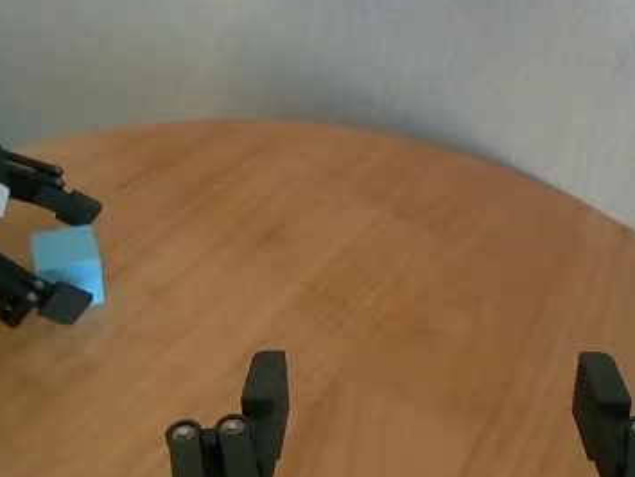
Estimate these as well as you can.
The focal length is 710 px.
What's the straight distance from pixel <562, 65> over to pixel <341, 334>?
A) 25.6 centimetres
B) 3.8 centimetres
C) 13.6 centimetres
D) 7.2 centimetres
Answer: A
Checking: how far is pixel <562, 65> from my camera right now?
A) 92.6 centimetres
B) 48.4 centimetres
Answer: B
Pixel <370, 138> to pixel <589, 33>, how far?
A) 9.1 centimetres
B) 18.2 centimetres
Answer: B
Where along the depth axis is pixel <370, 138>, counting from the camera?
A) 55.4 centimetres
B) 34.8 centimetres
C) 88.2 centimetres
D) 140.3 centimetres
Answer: A
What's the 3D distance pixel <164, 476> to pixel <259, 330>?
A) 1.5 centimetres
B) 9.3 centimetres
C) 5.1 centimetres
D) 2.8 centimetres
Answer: B
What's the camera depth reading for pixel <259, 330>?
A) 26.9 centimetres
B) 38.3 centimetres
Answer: B
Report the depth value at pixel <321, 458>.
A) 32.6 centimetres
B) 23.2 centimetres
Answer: A
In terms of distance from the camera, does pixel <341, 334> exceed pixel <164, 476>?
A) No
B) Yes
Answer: B
